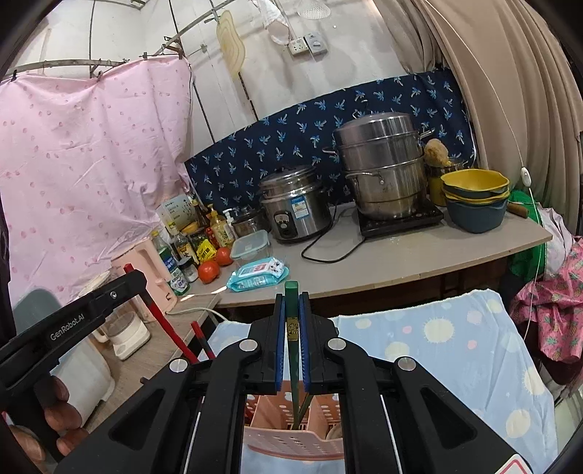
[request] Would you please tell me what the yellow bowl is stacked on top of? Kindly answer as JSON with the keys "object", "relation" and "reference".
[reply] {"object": "yellow bowl", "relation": "on", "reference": "dark blue-grey basin"}
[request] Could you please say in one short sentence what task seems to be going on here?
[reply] The gripper seems to be putting a thin stick into, or taking it out of, a pink holder.
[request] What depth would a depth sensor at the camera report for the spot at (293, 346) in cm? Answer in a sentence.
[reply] Relative to the camera, the spot at (293, 346) sits at a depth of 11.7 centimetres.
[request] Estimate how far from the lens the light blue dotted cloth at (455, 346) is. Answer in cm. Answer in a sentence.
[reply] The camera depth at the light blue dotted cloth at (455, 346) is 29.1 centimetres.
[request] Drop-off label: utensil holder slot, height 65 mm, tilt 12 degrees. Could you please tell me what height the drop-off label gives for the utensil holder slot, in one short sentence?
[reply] The label gives a height of 65 mm.
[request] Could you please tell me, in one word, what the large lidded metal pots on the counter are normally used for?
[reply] Cooking
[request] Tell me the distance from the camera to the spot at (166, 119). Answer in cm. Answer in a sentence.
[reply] Relative to the camera, the spot at (166, 119) sits at a depth of 89.6 centimetres.
